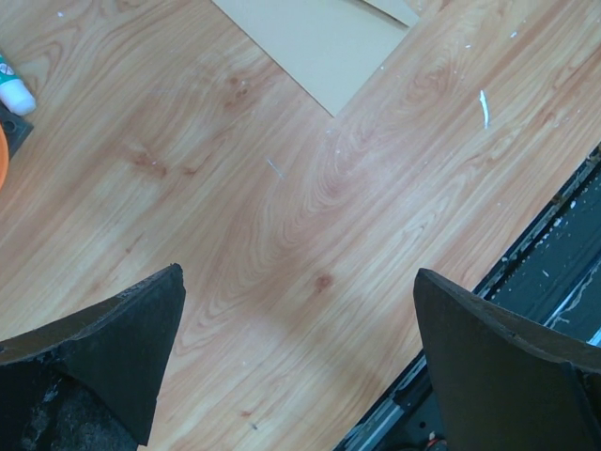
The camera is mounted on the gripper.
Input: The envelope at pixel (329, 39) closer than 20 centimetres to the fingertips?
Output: No
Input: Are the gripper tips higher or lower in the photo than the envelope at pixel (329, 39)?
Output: Lower
